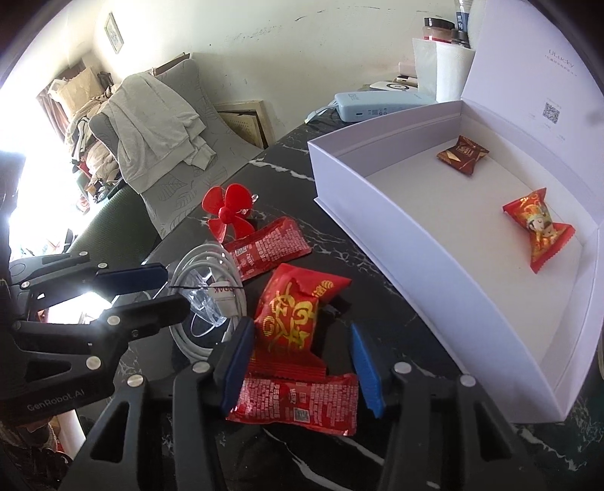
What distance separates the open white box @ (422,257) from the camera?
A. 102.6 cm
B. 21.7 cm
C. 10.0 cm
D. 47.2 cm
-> C. 10.0 cm
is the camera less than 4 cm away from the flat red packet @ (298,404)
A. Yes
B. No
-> B. No
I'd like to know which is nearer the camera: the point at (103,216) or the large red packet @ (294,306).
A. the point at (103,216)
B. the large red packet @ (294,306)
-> B. the large red packet @ (294,306)
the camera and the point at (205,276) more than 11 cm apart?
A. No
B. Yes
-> B. Yes
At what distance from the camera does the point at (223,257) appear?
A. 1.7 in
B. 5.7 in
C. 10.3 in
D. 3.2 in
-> B. 5.7 in
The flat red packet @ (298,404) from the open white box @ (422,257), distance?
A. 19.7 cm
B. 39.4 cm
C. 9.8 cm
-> C. 9.8 cm
